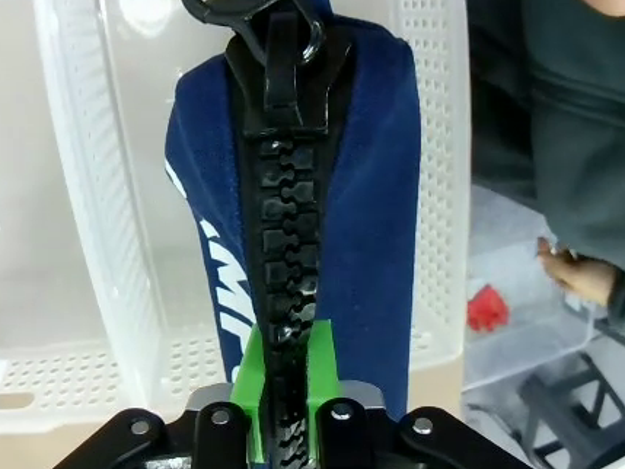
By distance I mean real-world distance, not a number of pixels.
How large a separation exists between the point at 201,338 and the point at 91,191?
0.151m

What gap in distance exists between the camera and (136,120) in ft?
1.031

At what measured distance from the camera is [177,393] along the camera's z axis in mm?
325

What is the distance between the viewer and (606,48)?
12.09 inches

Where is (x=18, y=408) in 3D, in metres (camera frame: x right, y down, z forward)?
(-0.201, 0.124, 0.314)

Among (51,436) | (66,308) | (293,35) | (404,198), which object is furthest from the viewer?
(51,436)

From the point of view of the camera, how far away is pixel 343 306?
0.472ft

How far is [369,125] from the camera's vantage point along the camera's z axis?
0.128 metres

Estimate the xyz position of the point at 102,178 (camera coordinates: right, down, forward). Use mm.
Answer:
(-117, -31, 278)

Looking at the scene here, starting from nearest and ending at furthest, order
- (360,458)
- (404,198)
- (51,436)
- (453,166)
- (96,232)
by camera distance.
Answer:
(360,458) → (404,198) → (96,232) → (453,166) → (51,436)

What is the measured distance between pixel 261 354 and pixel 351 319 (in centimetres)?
3.0

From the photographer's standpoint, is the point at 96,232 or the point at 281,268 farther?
the point at 96,232

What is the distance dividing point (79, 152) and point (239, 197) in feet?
0.546

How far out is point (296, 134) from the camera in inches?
4.50

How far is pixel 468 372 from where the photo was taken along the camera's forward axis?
4.798 feet

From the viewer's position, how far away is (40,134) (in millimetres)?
305

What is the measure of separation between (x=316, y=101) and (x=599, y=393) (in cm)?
195.3

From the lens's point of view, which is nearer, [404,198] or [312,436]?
[312,436]

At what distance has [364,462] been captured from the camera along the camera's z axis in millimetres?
93

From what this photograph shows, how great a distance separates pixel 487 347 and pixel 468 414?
241mm

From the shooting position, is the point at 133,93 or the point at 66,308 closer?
the point at 133,93

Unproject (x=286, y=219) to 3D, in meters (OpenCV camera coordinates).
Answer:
(-0.006, -0.003, 0.117)

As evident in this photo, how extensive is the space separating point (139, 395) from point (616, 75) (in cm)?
37.6
